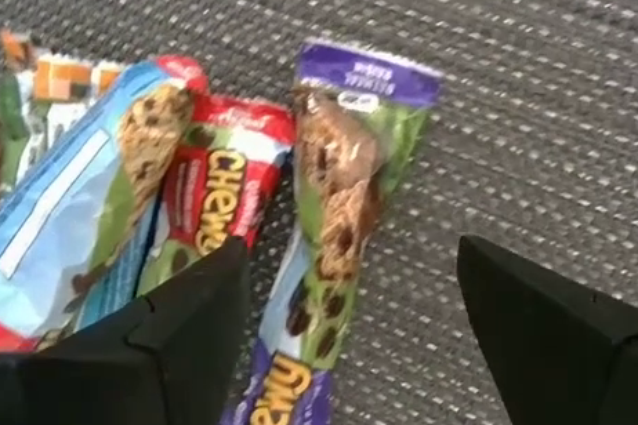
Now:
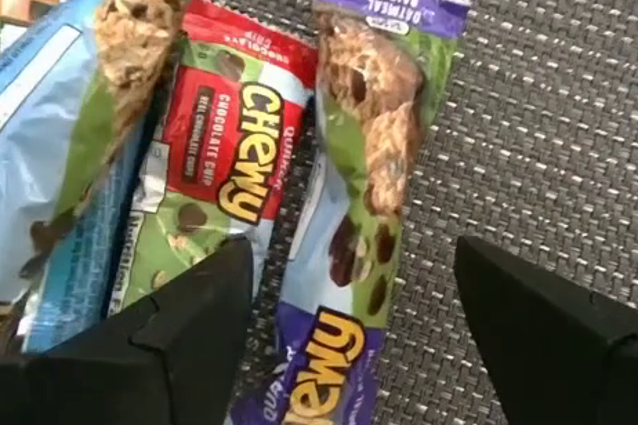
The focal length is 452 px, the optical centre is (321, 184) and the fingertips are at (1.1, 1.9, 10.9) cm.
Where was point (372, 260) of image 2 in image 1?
[319, 316]
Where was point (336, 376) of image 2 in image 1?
[286, 404]
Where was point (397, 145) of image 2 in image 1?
[349, 219]
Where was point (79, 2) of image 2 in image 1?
[109, 108]
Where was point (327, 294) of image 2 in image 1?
[284, 339]
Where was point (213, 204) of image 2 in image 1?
[192, 249]
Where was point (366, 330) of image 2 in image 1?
[313, 371]
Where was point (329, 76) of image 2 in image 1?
[300, 151]
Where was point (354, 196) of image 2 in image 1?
[310, 262]
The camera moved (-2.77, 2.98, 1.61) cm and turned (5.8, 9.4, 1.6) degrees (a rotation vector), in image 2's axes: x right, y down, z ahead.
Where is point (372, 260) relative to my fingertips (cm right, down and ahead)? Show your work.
Same point in image 1: (319, 316)
Lens distortion: small
Without the rotation = (319, 316) rotated by (-5.8, -9.4, -1.6) degrees = (247, 371)
Disparity in x = 247 - 372 = -125 px
Pixels from centre = 247 - 321 = -74 px
Depth = (focal length * move right - pixels from centre * move ahead) / disparity = (452 * (-2.77) - (-74) * 1.61) / (-125) = (-1252.04 - (-119.14)) / (-125) = -1132.9 / (-125) = 9.1 cm
Right of the camera = (x - centre x) * depth / focal length = (372 - 321) * 9.1 / 452 = 1.0 cm
Down from the camera = (y - centre y) * depth / focal length = (260 - 184) * 9.1 / 452 = 1.5 cm
Offset = (right, down, depth) - fingertips = (1.0, 1.5, 9.1) - (1.1, 1.9, 10.9) = (-0.1, -0.4, -1.8) cm
Is that point where the fingertips would close? yes
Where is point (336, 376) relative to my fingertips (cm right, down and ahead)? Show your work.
Same point in image 1: (286, 404)
Lens distortion: small
Without the rotation = (286, 404) rotated by (-5.8, -9.4, -1.6) degrees = (213, 473)
Disparity in x = 213 - 336 = -123 px
Pixels from centre = 213 - 321 = -108 px
Depth = (focal length * move right - pixels from centre * move ahead) / disparity = (452 * (-2.77) - (-108) * 1.61) / (-123) = (-1252.04 - (-173.88)) / (-123) = -1078.16 / (-123) = 8.8 cm
Right of the camera = (x - centre x) * depth / focal length = (336 - 321) * 8.8 / 452 = 0.3 cm
Down from the camera = (y - centre y) * depth / focal length = (376 - 184) * 8.8 / 452 = 3.7 cm
Offset = (right, down, depth) - fingertips = (0.3, 3.7, 8.8) - (1.1, 1.9, 10.9) = (-0.8, 1.8, -2.1) cm
Is that point where the fingertips would close? maybe
